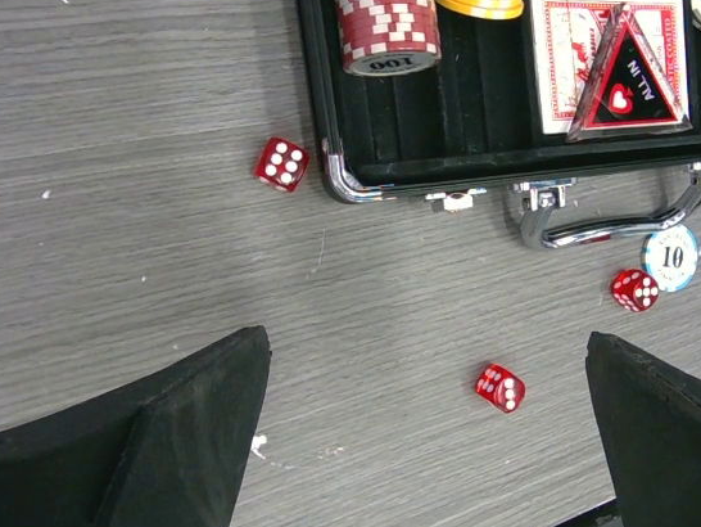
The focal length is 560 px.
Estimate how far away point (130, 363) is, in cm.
22.2
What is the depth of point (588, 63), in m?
0.263
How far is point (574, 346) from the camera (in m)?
0.303
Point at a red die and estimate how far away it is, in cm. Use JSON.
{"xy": [501, 387], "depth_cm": 26.8}
